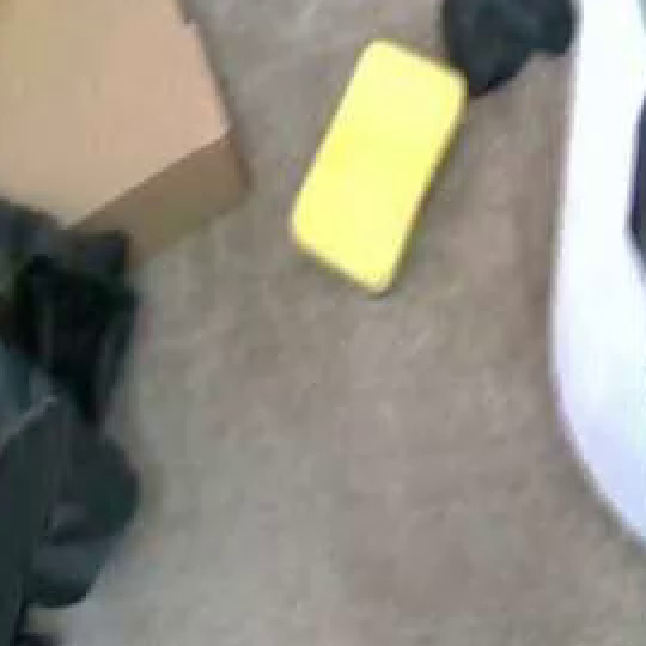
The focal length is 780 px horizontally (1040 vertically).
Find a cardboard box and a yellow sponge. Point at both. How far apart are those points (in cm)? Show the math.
Cardboard box: pixel (68, 92), depth: about 47.9 cm
Yellow sponge: pixel (393, 128), depth: about 46.8 cm
Difference in the image plane: about 20.1 cm
Depth difference = 47.9 - 46.8 = 1.1 cm
Straight-line distance = sqrt(difference in the image plane^2 + depth difference^2) = sqrt(20.1^2 + 1.1^2) = 20.1 cm
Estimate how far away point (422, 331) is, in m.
0.47
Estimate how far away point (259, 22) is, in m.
0.54
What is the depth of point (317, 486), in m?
0.45
